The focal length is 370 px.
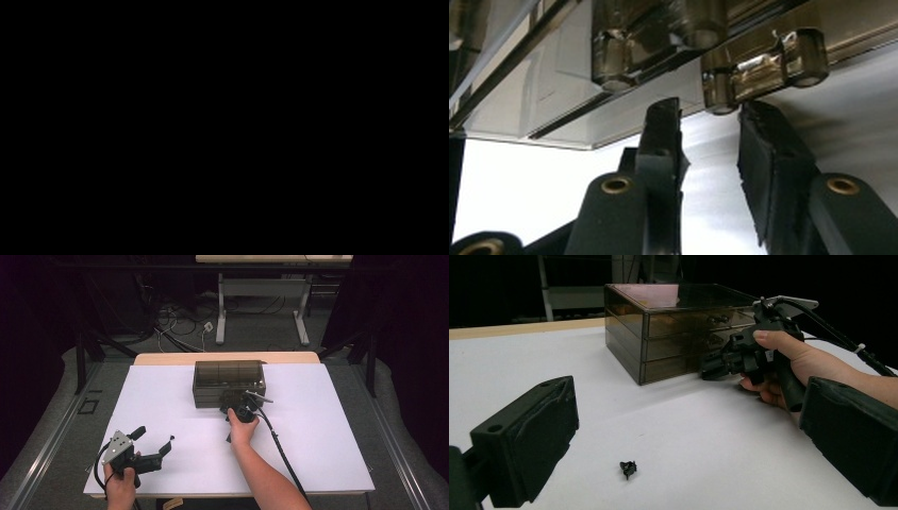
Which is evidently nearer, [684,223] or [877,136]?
[877,136]

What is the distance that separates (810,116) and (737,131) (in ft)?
0.075

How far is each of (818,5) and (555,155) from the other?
0.616 feet

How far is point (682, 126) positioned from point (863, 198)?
2.72 inches

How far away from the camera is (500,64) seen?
0.248 feet

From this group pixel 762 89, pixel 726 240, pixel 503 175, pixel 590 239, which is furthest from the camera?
pixel 503 175

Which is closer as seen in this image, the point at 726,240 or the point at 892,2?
the point at 892,2

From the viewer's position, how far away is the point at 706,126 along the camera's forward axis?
0.125 metres

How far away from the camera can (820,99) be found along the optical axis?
9.5cm

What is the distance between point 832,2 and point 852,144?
40 millimetres

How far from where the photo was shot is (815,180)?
69 millimetres

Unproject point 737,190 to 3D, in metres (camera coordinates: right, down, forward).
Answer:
(0.020, 0.019, 0.114)

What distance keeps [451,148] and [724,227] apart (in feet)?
1.277

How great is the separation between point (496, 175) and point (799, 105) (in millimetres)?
281

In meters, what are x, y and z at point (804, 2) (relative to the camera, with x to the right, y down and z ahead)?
(0.023, -0.021, 0.061)

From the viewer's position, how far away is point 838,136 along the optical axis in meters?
0.091

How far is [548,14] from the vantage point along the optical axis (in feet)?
0.220

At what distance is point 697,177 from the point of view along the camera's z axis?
0.127 metres

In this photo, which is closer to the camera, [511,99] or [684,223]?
[511,99]

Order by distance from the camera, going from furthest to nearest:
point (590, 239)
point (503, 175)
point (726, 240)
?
point (503, 175)
point (726, 240)
point (590, 239)

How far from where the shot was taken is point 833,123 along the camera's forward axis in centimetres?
9.2

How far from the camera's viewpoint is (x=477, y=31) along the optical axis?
73mm

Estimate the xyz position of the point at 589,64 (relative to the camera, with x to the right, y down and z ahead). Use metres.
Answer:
(-0.018, -0.014, 0.079)
